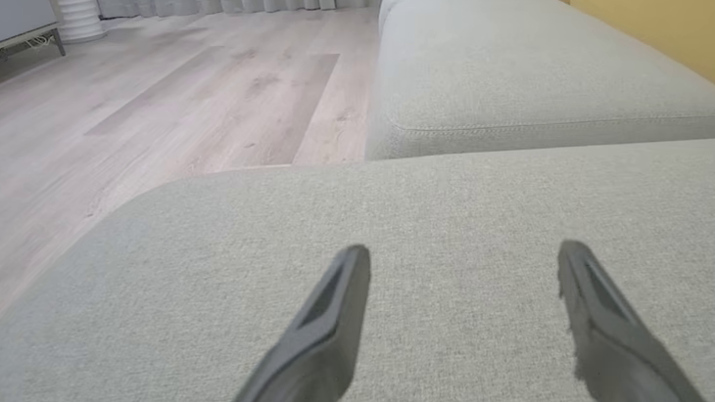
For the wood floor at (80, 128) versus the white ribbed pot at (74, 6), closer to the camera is the wood floor.
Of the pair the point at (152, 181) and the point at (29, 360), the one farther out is the point at (152, 181).
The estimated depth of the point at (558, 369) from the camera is 22.3 cm.
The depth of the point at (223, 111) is 182.5 cm.
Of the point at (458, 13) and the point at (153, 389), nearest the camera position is the point at (153, 389).
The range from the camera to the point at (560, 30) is 91.9 cm.
